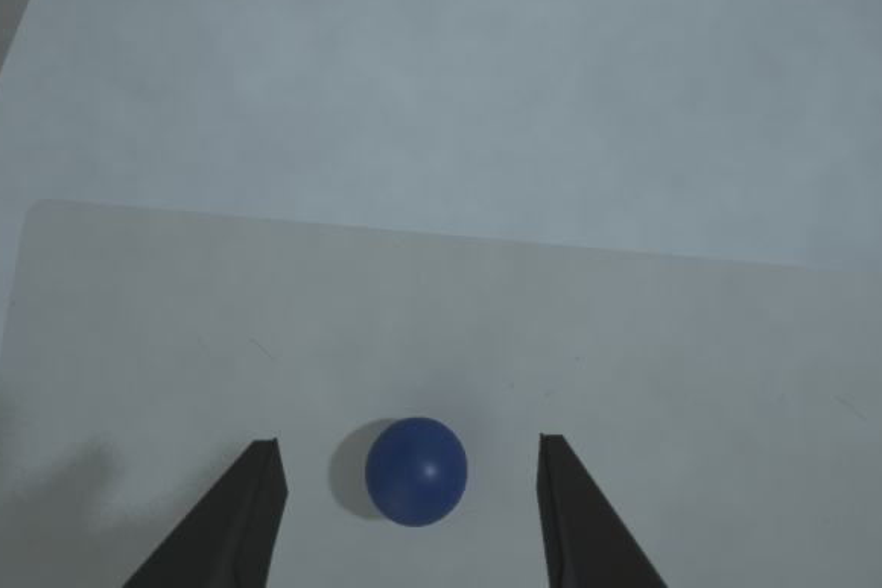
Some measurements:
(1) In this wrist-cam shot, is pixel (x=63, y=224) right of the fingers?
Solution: No.
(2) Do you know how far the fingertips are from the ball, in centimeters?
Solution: Estimated at 12.4 cm.
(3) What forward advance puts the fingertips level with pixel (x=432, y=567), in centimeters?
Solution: 8.1 cm along the approach axis.
